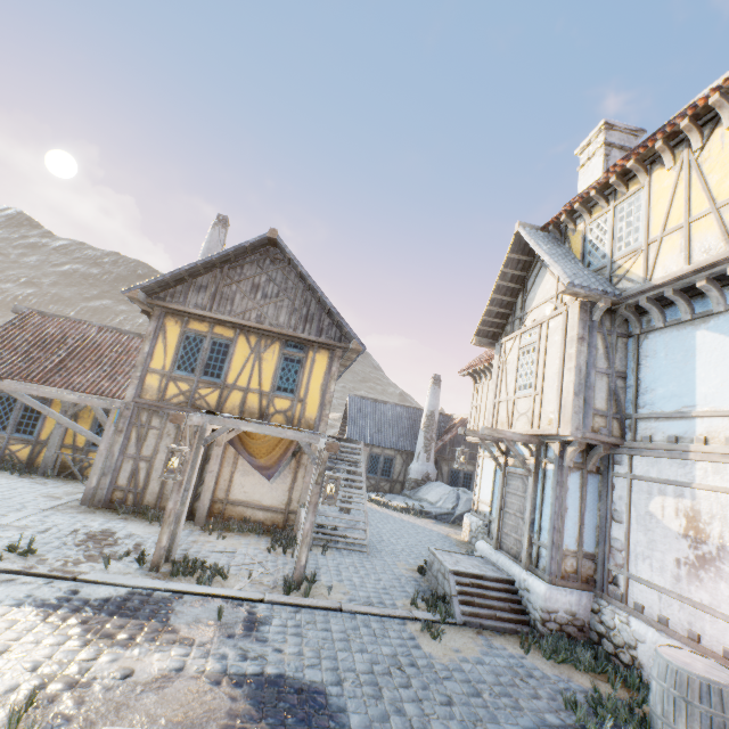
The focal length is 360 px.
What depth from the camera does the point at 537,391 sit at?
8953mm

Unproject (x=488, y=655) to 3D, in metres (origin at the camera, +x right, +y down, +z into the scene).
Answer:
(2.10, 4.94, 6.19)

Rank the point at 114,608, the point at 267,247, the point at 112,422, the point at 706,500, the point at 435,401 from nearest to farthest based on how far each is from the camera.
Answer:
the point at 114,608 < the point at 706,500 < the point at 112,422 < the point at 267,247 < the point at 435,401

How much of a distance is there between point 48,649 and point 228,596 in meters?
2.55

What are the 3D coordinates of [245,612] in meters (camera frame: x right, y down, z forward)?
(-1.99, 4.14, 6.09)

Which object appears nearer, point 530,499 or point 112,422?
point 530,499

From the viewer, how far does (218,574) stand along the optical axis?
7258mm

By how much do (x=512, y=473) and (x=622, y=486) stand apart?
2676 millimetres

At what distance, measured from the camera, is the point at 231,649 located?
5.04 metres

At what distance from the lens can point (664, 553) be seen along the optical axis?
6305mm

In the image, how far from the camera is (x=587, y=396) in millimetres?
7590

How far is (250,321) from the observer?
11367mm

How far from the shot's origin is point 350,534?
1091 centimetres

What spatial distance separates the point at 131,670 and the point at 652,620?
26.0 feet

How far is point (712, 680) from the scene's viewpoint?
4.39 meters

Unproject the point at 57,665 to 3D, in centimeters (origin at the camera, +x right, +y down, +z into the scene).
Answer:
(-351, 344, 416)

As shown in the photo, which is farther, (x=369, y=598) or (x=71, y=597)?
(x=369, y=598)

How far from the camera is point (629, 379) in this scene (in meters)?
7.74

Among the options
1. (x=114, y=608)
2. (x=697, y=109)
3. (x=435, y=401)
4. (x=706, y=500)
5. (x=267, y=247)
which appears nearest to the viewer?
(x=114, y=608)

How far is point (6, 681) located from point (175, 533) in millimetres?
3711

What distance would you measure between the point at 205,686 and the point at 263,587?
115 inches

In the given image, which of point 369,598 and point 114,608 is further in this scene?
point 369,598

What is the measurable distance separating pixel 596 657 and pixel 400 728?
15.3 ft
